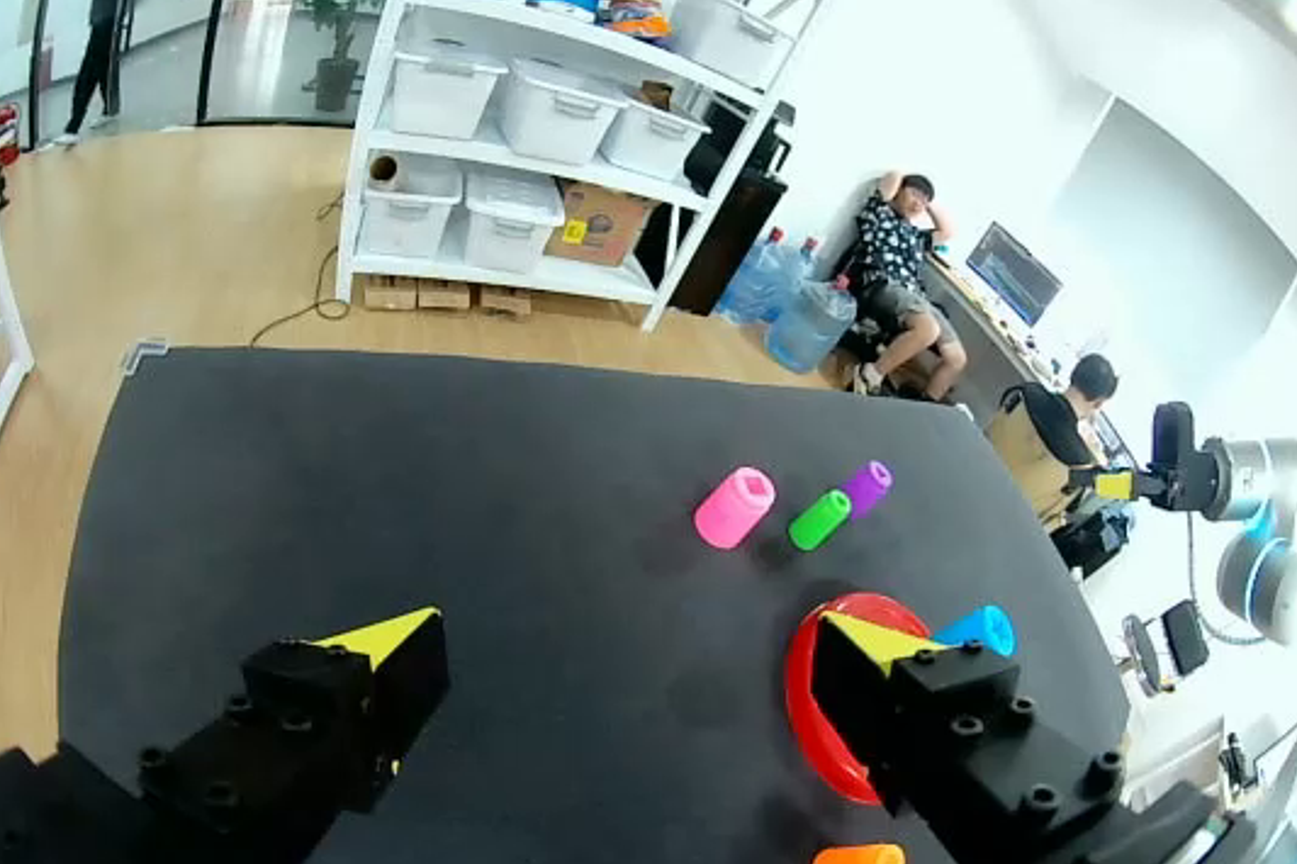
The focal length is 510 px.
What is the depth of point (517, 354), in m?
1.54
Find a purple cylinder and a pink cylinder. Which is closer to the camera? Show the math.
Purple cylinder: pixel (865, 487), depth: about 43.7 cm
Pink cylinder: pixel (731, 512), depth: about 35.2 cm
Comparison: 35.2 < 43.7
Closer: pink cylinder
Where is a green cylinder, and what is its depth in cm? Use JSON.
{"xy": [811, 529], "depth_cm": 39.6}
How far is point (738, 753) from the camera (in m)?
0.27
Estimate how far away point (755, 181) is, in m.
1.70
